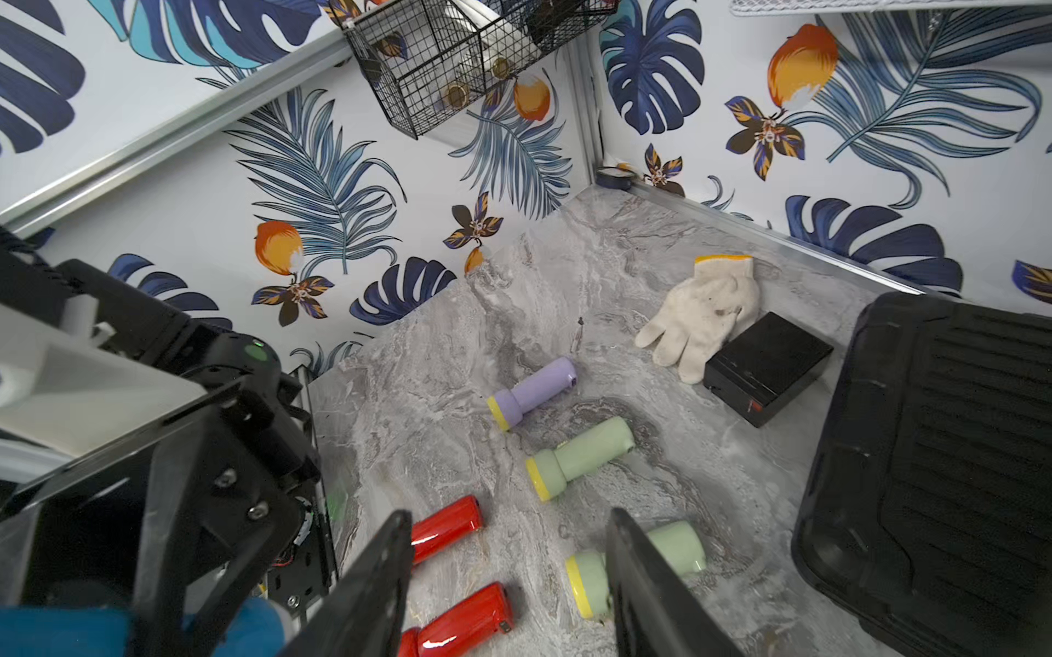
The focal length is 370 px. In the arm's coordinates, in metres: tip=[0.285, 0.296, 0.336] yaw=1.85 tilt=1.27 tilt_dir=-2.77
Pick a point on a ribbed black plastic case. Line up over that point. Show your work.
Ribbed black plastic case: at (922, 537)
Going straight down, the gripper lands: below the picture
Error right in the picture ≈ 0.217 m
Error up in the picture ≈ 0.051 m
Picture right, in the arm's axes = (cos(yaw), sin(yaw)) = (cos(1.85), sin(1.85)) = (-0.276, 0.961)
Picture up, in the arm's axes = (-sin(yaw), cos(yaw)) = (-0.961, -0.276)
Move = error right · picture right + error up · picture up = 0.217 · (-0.276, 0.961) + 0.051 · (-0.961, -0.276) = (-0.109, 0.194) m
New position = tip + move = (0.285, 0.296) + (-0.109, 0.194) = (0.176, 0.490) m
Distance to move = √((-0.109)² + 0.194²) = 0.223 m
Lined up to begin with (within 0.02 m)? 0.223 ≥ 0.02, so no
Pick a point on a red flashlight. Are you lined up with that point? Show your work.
Red flashlight: at (444, 528)
Going straight down, the gripper lands: below the picture
Error right in the picture ≈ -0.166 m
Error up in the picture ≈ 0.107 m
Picture right, in the arm's axes = (cos(yaw), sin(yaw)) = (cos(1.85), sin(1.85)) = (-0.276, 0.961)
Picture up, in the arm's axes = (-sin(yaw), cos(yaw)) = (-0.961, -0.276)
Move = error right · picture right + error up · picture up = -0.166 · (-0.276, 0.961) + 0.107 · (-0.961, -0.276) = (-0.057, -0.189) m
New position = tip + move = (0.285, 0.296) + (-0.057, -0.189) = (0.228, 0.107) m
Distance to move = √((-0.057)² + (-0.189)²) = 0.197 m
Lined up (within 0.02 m)? 0.197 ≥ 0.02, so no
